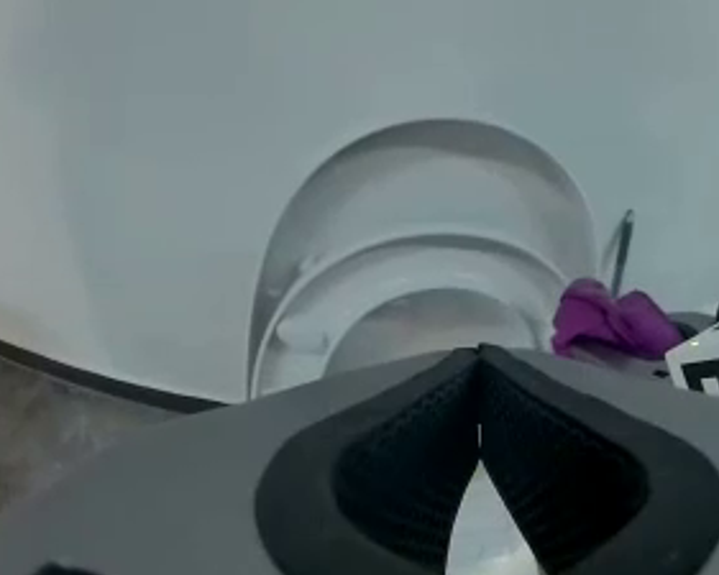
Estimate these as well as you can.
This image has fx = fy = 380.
Query: Which is farther away in this picture, pixel (313,425) or pixel (536,307)?
Result: pixel (536,307)
Query: Tell me the distance between pixel (536,307) and pixel (574,384).
Result: approximately 32 cm
Query: Along the viewing direction, how far away is pixel (154,456)?
Result: approximately 8 cm
Query: Pixel (671,152) vs pixel (308,366): is the first one farther from the camera? Write 1 for yes and 0 for no.
Result: 1
Query: Find the distance between pixel (704,456) and the camera.
Result: approximately 5 cm
Query: what's the real distance pixel (313,425) to pixel (154,456)
Result: approximately 3 cm
